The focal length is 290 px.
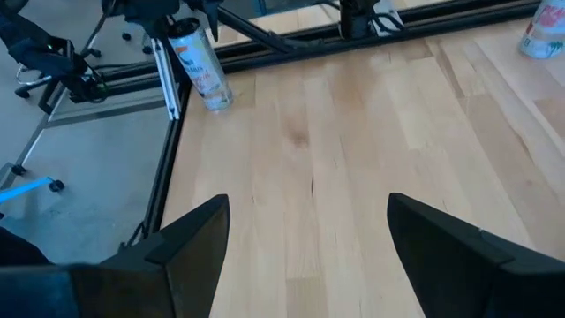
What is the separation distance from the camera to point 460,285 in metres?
0.070

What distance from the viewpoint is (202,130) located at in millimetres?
529

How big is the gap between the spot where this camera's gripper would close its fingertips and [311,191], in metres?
0.302

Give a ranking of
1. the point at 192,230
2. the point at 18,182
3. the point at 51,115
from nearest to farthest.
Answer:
the point at 192,230
the point at 18,182
the point at 51,115

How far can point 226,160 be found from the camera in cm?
47.4

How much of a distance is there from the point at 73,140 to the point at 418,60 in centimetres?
230.1

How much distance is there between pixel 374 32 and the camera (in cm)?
54.7

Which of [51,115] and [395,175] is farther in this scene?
[51,115]

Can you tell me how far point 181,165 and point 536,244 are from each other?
49.3cm

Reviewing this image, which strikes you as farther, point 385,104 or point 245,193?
point 385,104

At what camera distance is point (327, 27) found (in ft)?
1.978

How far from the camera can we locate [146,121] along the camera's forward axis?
193.5 cm

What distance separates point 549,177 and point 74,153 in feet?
7.726

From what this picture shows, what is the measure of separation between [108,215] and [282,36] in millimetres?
1443

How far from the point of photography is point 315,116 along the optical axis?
1.605 feet

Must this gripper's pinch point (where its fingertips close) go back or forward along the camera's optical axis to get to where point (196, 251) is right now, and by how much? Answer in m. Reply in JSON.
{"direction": "back", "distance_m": 0.038}

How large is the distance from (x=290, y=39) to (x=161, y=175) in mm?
380

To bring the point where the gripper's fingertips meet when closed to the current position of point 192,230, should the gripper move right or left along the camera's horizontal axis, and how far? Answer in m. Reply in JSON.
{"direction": "left", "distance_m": 0.033}

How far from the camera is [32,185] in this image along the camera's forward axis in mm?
1743

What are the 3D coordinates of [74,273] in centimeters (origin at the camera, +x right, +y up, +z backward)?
(-2.6, -1.5, -3.6)

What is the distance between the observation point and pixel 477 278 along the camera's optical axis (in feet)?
0.211

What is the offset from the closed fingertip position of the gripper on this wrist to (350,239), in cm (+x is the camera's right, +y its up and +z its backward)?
(7.4, -8.4, -25.0)

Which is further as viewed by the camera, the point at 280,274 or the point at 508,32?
the point at 508,32

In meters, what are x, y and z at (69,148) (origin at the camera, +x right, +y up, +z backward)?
(-1.484, 0.065, -1.979)

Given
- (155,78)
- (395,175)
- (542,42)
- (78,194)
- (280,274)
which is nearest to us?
(280,274)

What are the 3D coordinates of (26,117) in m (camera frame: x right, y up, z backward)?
(-2.061, 0.323, -2.283)

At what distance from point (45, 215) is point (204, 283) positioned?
2.096 meters
